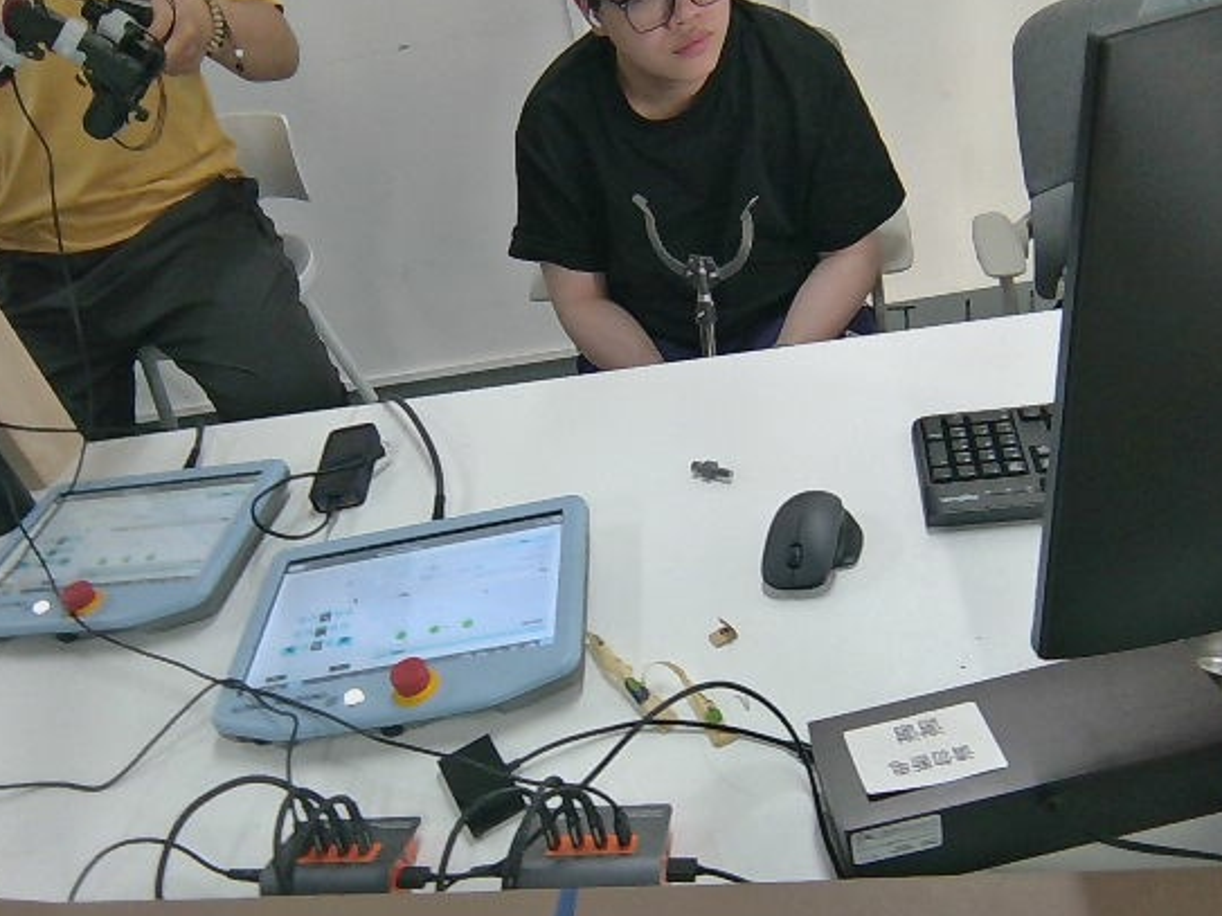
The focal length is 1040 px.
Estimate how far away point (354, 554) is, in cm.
92.5
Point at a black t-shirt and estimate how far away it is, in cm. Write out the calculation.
Pixel: (779, 131)
Edge pixels: (578, 268), (828, 41)
Span in the image = √((828 - 578)² + (268 - 41)²) = 338 px
Physical span ≈ 44.1 cm
Distance = focal length · physical span / span in the image = 1040 · 44.1 / 338 = 135.7 cm
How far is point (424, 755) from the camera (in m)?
0.761
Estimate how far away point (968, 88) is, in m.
2.077
